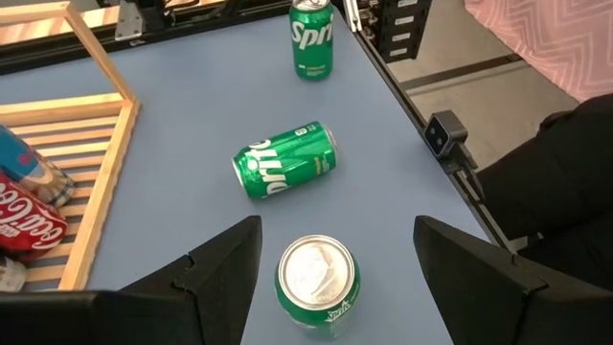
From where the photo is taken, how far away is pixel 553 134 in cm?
57.6

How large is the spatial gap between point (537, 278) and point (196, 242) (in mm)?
367

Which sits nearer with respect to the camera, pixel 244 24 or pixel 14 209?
pixel 14 209

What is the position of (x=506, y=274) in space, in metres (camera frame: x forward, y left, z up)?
(0.064, -0.041, -0.021)

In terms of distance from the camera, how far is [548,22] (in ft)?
6.03

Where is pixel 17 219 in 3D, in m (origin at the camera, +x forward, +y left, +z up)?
(0.321, 0.305, -0.046)

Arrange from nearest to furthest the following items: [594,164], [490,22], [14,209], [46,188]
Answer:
[14,209] → [46,188] → [594,164] → [490,22]

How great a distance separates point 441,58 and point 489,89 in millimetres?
381

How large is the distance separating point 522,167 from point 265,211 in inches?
19.70

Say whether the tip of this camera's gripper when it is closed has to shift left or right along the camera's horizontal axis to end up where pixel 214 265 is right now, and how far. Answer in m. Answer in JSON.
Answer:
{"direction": "left", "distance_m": 0.031}

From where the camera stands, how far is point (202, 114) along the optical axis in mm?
503

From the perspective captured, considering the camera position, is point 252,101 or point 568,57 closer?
point 252,101

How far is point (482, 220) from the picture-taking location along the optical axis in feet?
1.23

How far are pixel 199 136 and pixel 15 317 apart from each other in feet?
1.53

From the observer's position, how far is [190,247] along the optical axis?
371 millimetres

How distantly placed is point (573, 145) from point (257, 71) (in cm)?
57.3

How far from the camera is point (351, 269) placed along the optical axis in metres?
0.22

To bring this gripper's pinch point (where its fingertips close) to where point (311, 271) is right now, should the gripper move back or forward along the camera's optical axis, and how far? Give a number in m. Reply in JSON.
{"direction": "forward", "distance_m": 0.115}

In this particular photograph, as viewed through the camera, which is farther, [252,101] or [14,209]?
[252,101]

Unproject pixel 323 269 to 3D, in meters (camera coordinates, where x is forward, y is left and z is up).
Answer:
(0.225, -0.010, -0.068)

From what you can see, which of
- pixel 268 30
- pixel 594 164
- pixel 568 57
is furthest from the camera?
pixel 568 57

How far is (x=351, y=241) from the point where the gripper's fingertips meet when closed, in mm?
268

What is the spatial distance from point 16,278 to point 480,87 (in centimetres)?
212.7

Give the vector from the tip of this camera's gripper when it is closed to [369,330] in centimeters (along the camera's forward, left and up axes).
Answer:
(20.2, -5.0, -13.7)

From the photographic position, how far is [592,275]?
498 mm

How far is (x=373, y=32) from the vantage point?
0.80 metres

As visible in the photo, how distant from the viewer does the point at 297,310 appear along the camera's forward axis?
21.6 cm
